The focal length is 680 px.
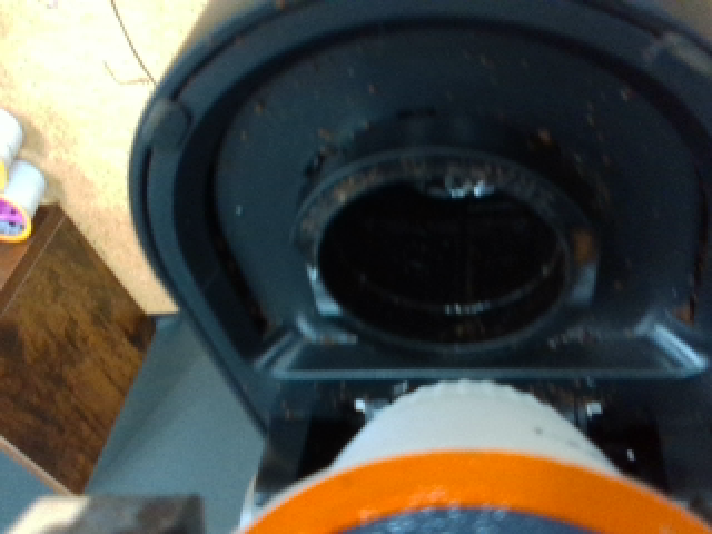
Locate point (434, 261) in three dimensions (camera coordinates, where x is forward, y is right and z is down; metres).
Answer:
(0.162, 0.016, -0.001)

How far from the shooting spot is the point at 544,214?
11.7 centimetres

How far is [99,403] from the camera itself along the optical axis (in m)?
0.564

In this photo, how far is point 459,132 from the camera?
113 mm

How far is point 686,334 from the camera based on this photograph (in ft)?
0.455

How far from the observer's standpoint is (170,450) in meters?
0.527

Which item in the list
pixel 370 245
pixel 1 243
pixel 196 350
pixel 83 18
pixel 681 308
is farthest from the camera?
pixel 196 350

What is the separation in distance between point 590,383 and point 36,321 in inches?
18.40

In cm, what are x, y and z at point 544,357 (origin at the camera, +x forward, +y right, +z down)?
(15.1, 3.9, 2.0)

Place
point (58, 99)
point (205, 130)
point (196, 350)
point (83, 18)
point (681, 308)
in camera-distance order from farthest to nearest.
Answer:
point (196, 350) > point (58, 99) > point (83, 18) > point (681, 308) > point (205, 130)

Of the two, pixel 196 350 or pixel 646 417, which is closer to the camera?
pixel 646 417

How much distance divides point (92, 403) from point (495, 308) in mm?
490

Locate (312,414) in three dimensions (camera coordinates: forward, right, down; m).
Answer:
(0.177, -0.014, 0.039)

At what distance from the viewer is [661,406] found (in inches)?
5.98

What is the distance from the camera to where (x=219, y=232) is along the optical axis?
0.468ft

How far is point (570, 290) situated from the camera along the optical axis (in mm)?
131

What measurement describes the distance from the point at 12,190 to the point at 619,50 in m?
0.486

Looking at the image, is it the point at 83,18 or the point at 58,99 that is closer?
the point at 83,18

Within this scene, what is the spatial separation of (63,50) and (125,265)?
205 millimetres

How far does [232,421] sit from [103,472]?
11.4cm

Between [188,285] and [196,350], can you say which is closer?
[188,285]

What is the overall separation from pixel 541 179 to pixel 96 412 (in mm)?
532

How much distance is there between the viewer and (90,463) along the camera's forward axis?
0.549m
